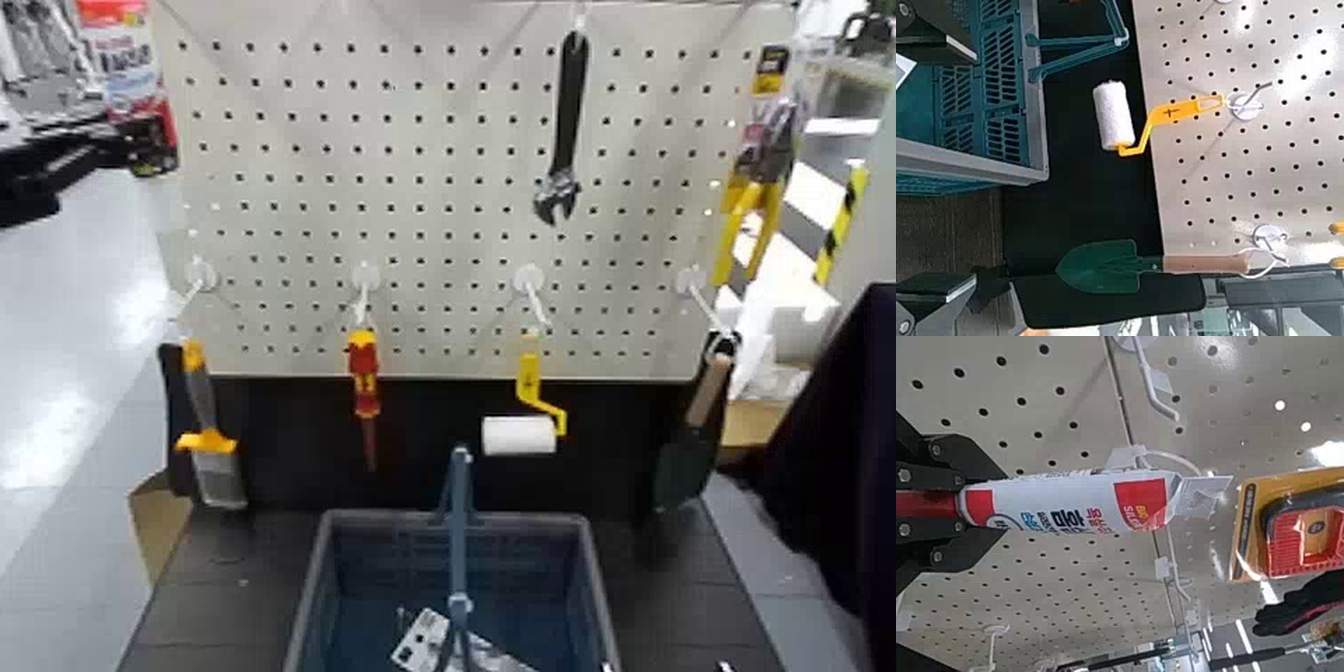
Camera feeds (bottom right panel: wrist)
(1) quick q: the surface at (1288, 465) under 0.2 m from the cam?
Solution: No
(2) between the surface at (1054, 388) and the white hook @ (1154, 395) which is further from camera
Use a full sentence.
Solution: Comparing the surface at (1054, 388) with the white hook @ (1154, 395), the object at greater depth is the surface at (1054, 388).
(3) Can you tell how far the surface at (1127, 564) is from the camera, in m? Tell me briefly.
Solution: The depth of the surface at (1127, 564) is 0.388 m.
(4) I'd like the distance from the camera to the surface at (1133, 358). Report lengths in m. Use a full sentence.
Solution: The range from the camera to the surface at (1133, 358) is 0.210 m.
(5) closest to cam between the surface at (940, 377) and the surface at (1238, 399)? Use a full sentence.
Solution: Of the surface at (940, 377) and the surface at (1238, 399), the lower depth value goes to the surface at (940, 377).
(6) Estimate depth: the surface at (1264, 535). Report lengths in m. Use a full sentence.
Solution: The estimated depth of the surface at (1264, 535) from the camera is 0.238 m.
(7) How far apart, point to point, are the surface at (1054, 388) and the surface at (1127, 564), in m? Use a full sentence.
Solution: The distance separating the surface at (1054, 388) and the surface at (1127, 564) is roughly 0.240 m.
